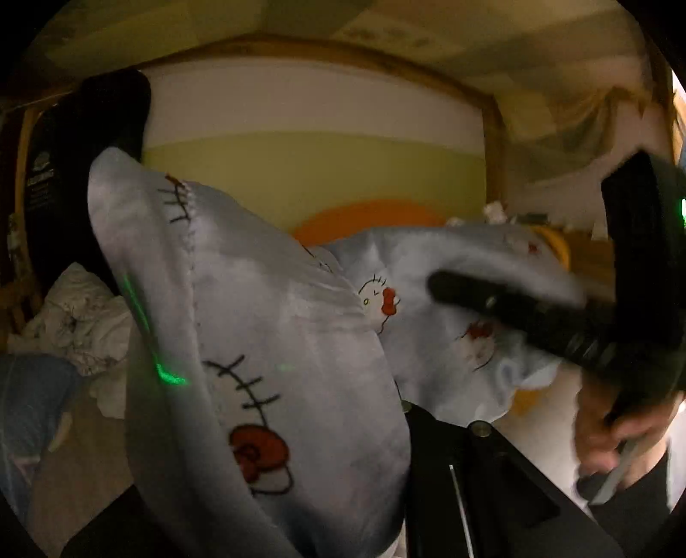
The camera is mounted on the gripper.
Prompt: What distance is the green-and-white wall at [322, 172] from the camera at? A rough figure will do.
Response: The depth of the green-and-white wall at [322, 172] is 31 inches.

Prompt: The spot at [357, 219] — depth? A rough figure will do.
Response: The spot at [357, 219] is at a depth of 31 inches.

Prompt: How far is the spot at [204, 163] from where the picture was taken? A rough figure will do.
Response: The spot at [204, 163] is at a depth of 25 inches.

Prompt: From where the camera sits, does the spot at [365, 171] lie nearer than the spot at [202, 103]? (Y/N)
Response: N

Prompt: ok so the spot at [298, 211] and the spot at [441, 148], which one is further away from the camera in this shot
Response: Of the pair the spot at [298, 211] and the spot at [441, 148], the one farther out is the spot at [441, 148].

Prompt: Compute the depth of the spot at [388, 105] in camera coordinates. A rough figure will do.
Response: The spot at [388, 105] is at a depth of 32 inches.

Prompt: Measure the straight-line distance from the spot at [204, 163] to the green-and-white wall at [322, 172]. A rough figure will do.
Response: Straight-line distance, the spot at [204, 163] to the green-and-white wall at [322, 172]: 15 inches.

